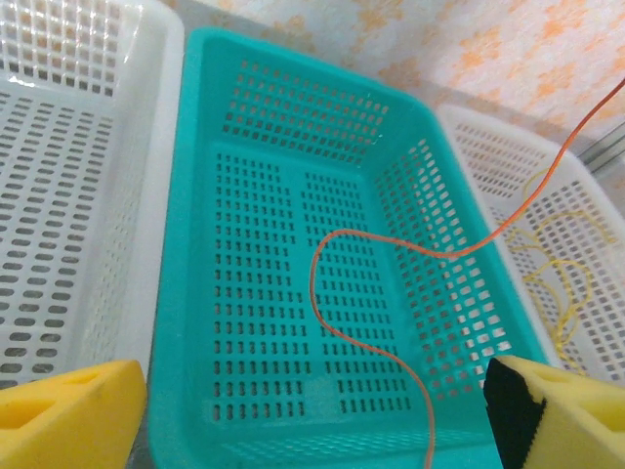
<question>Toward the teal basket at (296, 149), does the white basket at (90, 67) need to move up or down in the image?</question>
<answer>Down</answer>
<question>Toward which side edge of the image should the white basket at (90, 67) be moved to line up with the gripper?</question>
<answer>Right</answer>
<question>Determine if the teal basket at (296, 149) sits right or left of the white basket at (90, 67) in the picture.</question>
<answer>Right</answer>
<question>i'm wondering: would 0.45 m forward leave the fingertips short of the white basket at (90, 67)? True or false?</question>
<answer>False</answer>
